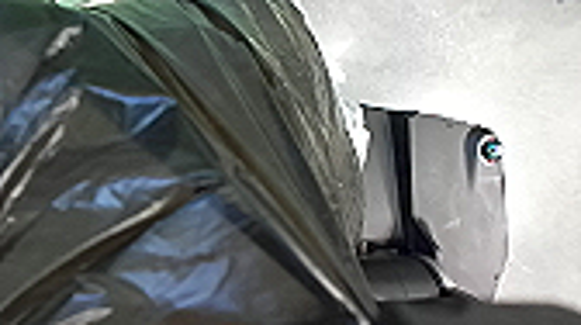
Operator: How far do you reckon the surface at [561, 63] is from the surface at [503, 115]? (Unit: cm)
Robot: 30.6 centimetres
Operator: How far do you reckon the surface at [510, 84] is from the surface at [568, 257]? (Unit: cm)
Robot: 63.0 centimetres
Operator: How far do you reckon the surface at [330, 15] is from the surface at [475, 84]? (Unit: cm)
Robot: 52.1 centimetres
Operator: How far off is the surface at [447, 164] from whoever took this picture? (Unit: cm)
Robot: 56.1 centimetres
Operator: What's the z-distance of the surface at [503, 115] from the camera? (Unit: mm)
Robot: 1021 millimetres
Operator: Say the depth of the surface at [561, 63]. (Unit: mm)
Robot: 1073 millimetres
